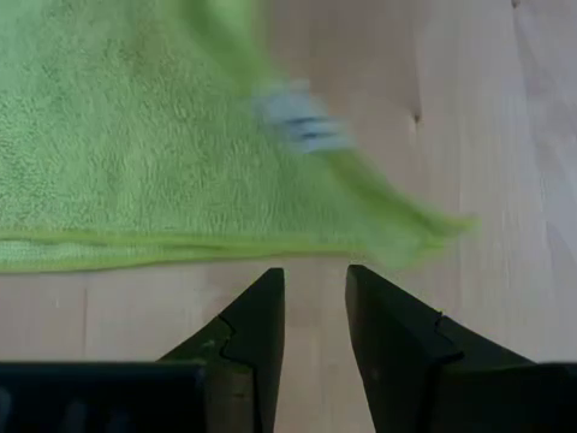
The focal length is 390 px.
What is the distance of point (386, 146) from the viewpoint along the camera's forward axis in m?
0.168

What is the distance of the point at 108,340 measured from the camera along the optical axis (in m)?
0.145

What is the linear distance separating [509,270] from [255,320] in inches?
4.98

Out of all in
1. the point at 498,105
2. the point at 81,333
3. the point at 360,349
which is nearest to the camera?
the point at 360,349

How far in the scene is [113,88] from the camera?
16.8 centimetres

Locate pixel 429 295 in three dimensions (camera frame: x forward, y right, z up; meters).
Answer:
(0.154, 0.055, -0.031)

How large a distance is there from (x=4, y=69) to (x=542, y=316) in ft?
0.825

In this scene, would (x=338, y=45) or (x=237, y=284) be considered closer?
(x=237, y=284)

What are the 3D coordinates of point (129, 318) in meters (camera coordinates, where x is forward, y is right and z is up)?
(0.147, -0.062, -0.039)

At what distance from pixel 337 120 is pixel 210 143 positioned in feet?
0.181

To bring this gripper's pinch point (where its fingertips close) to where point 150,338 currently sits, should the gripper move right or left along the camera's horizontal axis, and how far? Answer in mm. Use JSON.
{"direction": "left", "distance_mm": 59}

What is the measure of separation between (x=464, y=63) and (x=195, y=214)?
5.43 inches

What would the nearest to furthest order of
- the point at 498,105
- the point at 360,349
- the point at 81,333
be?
the point at 360,349
the point at 81,333
the point at 498,105

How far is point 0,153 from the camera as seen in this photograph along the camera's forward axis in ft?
0.523

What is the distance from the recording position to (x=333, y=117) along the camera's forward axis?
17.1 cm

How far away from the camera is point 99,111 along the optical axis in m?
0.165

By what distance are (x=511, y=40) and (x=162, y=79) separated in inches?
6.30

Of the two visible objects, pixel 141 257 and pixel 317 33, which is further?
pixel 317 33

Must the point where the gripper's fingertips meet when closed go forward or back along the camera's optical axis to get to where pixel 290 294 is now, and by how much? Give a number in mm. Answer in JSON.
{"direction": "forward", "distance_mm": 41}

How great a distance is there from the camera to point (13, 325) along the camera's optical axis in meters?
0.145

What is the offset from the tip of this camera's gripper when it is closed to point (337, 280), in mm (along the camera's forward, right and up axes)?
(43, 13, -5)

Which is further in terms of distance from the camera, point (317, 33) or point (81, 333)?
point (317, 33)

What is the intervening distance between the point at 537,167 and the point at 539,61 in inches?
2.04

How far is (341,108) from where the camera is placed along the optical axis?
17.2cm

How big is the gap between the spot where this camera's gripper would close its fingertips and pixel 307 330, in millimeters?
46

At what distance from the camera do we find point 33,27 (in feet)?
0.575

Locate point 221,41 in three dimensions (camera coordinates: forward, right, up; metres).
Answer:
(0.176, -0.031, 0.080)
